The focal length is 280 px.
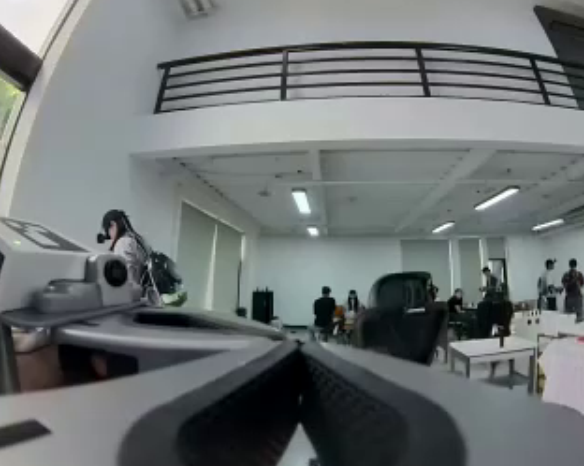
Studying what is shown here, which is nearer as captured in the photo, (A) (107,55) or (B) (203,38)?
(A) (107,55)

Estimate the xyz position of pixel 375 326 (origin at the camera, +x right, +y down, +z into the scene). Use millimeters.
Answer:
(350, 403, 1154)

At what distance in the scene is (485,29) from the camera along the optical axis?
257.8cm

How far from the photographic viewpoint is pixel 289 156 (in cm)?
323.8

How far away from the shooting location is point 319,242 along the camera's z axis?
5.480m

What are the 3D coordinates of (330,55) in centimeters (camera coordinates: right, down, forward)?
(40.8, -196.8, 276.4)

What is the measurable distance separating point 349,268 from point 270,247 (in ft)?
5.223

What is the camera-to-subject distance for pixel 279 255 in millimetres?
5593

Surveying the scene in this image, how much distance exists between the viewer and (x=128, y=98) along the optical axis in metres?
2.607

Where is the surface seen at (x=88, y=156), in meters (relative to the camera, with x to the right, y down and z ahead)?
(-1.824, -0.652, 2.196)

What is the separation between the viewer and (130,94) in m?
2.629

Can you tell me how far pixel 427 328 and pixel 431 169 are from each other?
8.929 feet

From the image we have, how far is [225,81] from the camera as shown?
292.3cm

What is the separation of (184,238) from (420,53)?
4128 mm

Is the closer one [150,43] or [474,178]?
[150,43]

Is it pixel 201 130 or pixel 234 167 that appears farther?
pixel 234 167

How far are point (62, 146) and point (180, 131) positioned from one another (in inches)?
44.71

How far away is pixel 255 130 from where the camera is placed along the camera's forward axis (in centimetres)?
256.7

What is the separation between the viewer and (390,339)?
118.1cm

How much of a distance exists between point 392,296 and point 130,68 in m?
3.273

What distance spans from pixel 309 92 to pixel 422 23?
1722mm
